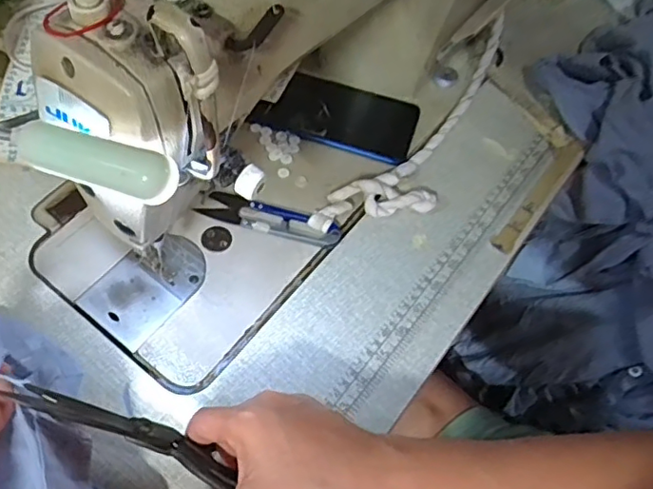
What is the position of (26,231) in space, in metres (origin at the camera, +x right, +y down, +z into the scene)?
(-0.241, -0.010, 0.434)

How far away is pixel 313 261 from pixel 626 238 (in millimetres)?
309

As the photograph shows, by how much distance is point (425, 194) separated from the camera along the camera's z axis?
0.496 meters

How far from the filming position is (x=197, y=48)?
23.5 centimetres

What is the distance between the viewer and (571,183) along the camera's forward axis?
0.584 metres

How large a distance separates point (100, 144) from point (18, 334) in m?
0.203

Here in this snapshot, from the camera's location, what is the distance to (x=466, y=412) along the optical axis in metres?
0.592

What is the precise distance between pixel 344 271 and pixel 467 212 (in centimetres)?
12.5

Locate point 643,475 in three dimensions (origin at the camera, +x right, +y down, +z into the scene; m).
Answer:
(0.160, 0.119, 0.328)

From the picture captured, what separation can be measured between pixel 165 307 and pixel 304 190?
0.516 feet

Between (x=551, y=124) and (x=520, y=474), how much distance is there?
0.366m

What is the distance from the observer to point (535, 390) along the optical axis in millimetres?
664

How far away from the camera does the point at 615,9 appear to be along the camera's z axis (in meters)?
0.700

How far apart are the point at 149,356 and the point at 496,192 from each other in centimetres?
32.3

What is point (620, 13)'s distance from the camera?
69.4 cm

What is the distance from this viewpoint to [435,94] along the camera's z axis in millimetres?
584

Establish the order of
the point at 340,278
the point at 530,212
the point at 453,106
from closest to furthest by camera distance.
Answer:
the point at 340,278 < the point at 530,212 < the point at 453,106

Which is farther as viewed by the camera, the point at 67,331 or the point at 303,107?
the point at 303,107

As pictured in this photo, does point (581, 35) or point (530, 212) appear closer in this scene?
point (530, 212)

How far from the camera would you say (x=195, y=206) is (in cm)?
47.0

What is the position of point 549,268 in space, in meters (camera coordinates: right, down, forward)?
(0.224, 0.026, 0.641)

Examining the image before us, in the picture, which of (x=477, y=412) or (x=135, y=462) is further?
(x=477, y=412)

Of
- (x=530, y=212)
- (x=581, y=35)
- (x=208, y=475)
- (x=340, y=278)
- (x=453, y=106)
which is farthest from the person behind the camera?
(x=581, y=35)
